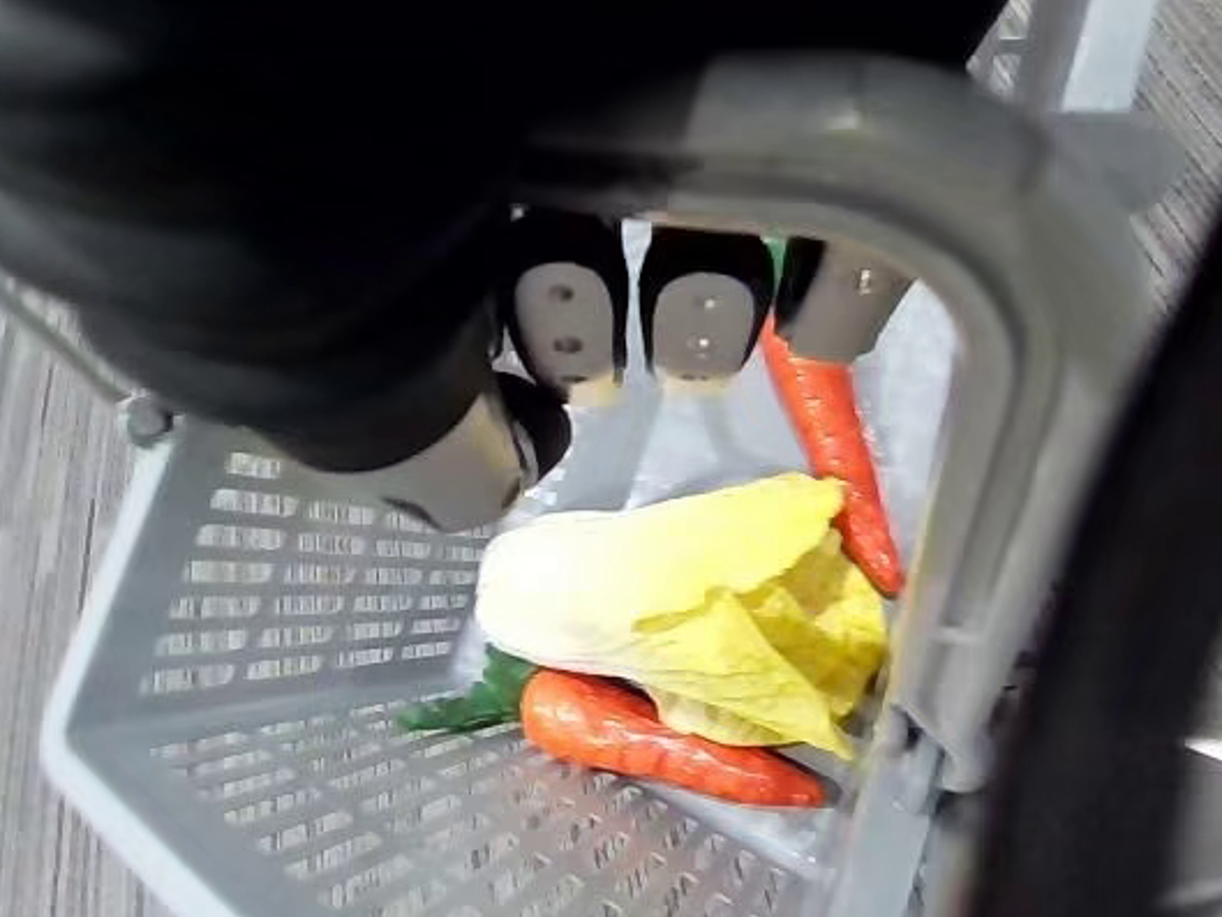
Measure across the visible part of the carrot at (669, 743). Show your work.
Real size ≈ 13.7 cm
Opposite edges: (523, 702), (823, 787)
Apparent size = √((823 − 523)² + (787 − 702)²) = 312 px
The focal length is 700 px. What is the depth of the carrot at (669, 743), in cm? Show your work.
Distance = focal length × real size / apparent size = 700 × 13.7 / 312 = 30.7 cm
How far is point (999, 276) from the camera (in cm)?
7.2
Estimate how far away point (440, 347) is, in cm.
8.6
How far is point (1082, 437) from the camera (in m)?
0.089
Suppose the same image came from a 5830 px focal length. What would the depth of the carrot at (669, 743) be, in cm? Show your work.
Distance = focal length × real size / apparent size = 5830 × 13.7 / 312 = 256.0 cm
